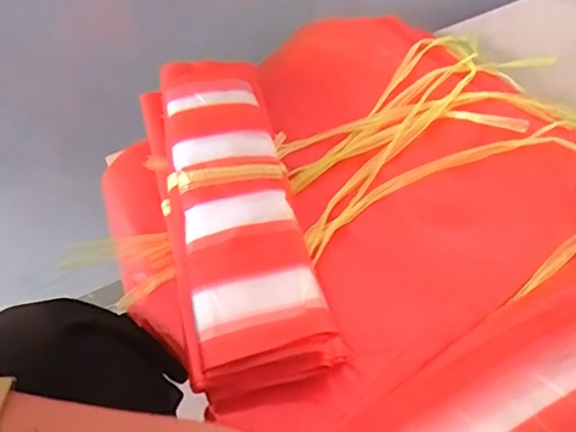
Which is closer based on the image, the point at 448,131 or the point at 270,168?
the point at 270,168

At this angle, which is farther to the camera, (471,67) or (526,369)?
(471,67)

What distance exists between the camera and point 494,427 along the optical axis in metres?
0.375

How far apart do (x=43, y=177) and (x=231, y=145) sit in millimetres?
758

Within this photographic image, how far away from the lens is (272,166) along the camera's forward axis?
46.9cm

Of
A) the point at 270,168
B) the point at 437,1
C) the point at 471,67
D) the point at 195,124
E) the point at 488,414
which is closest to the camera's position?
the point at 488,414

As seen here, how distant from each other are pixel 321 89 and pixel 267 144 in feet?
0.537

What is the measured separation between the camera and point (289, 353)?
1.262 feet

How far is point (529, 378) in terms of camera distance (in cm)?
38.6

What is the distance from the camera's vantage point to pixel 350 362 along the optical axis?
1.388 ft

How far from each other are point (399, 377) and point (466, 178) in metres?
0.210

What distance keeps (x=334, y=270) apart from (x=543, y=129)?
10.36 inches

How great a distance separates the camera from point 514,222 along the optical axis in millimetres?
492

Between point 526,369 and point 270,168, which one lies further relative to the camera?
point 270,168

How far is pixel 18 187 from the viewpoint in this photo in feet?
3.570

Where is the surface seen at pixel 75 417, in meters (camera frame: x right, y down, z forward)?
(-0.118, 0.112, 0.292)

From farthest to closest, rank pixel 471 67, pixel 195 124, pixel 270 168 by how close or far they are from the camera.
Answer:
pixel 471 67 > pixel 195 124 > pixel 270 168

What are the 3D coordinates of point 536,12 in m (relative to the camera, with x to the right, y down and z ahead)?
(0.332, -0.272, 0.701)

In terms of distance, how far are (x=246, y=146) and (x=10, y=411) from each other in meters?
0.291

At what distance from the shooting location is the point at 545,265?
47.5 centimetres

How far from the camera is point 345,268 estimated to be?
481 mm

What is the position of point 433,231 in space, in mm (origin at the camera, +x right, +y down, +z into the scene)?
(138, 15, 494)

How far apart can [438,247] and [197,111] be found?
0.267 metres
